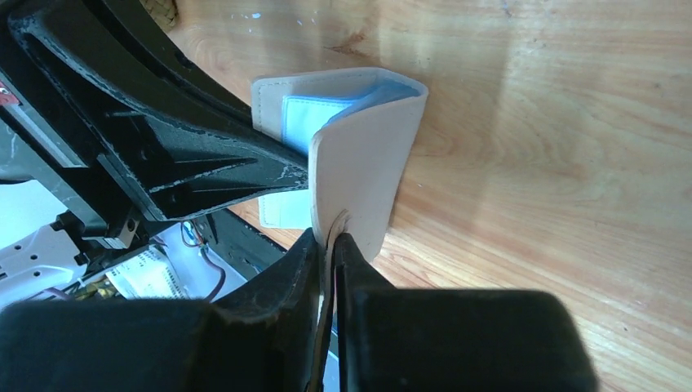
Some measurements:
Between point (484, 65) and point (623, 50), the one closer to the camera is point (623, 50).
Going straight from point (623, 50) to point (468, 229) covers 9.6 centimeters.
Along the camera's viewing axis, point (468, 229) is 17.4 centimeters out.
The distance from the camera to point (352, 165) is 13.5 centimeters.
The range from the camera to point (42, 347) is 3.1 centimeters.
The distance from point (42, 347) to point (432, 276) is 20.1 centimeters.
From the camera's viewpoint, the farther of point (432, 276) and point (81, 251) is point (81, 251).
